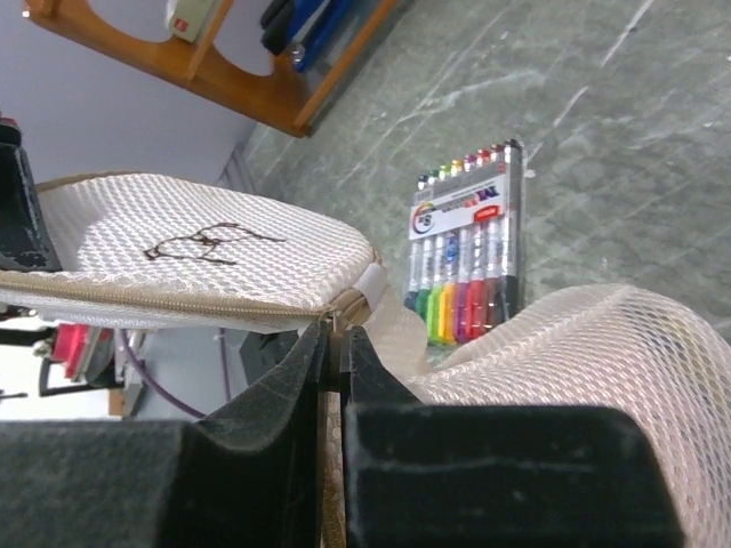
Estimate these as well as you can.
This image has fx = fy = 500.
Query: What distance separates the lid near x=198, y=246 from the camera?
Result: 0.190 m.
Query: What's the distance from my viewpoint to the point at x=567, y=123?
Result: 0.323 m.
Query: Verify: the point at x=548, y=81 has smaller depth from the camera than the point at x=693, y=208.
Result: Nope.
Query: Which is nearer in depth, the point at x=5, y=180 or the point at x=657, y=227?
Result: The point at x=5, y=180.
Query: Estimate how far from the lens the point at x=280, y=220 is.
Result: 0.214 m.
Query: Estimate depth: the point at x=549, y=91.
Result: 0.340 m.
